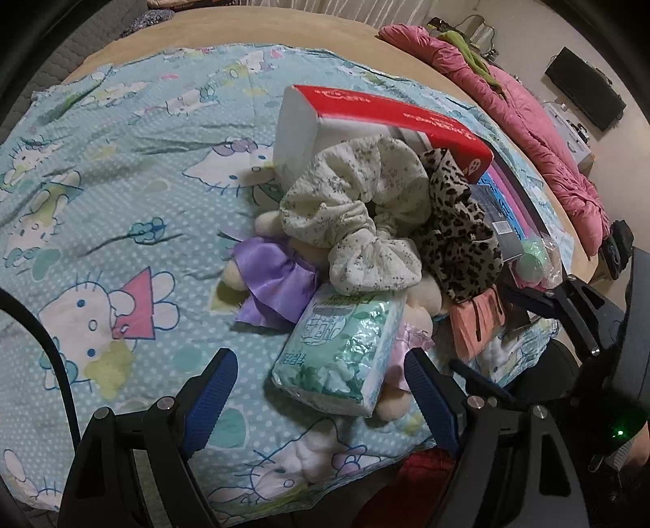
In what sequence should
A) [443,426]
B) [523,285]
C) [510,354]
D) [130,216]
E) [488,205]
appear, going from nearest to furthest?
[443,426]
[130,216]
[488,205]
[510,354]
[523,285]

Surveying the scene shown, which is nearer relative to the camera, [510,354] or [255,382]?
[255,382]

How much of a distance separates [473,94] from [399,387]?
1052 millimetres

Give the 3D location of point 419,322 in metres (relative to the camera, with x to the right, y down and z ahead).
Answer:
(0.058, 0.023, 0.142)

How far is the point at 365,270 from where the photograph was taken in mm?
119

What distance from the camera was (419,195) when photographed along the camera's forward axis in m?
0.140

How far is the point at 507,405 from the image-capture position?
114mm

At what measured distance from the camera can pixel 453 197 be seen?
11.9cm

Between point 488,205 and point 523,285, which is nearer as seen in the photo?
point 488,205

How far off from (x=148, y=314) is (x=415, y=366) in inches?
5.80

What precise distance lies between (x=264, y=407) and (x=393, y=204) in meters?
0.143

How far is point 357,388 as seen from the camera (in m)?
0.098

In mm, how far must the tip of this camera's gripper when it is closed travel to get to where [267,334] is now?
35

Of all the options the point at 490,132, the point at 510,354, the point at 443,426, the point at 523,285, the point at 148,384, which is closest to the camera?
the point at 443,426

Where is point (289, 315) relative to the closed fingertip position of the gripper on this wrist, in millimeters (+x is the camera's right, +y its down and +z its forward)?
(-18, -17, 6)

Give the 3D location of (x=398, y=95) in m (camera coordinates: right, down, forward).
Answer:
(0.145, -0.360, 0.361)

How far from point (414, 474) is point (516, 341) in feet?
0.694

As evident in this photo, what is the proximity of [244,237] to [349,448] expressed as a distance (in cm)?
15.2

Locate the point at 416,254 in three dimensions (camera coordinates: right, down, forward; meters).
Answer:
(0.056, -0.018, 0.142)

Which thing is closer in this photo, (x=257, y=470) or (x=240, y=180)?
(x=257, y=470)

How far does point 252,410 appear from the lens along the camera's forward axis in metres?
0.119

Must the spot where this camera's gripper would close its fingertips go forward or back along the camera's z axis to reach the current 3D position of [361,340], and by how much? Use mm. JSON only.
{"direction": "back", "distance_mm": 22}

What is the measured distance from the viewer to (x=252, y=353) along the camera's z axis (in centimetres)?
13.4

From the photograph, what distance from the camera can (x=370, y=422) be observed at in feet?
0.452

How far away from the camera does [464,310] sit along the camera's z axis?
0.156 metres

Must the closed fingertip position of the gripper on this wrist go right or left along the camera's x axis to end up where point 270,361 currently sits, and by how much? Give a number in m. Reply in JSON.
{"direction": "left", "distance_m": 0.029}

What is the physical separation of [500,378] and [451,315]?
0.119 meters
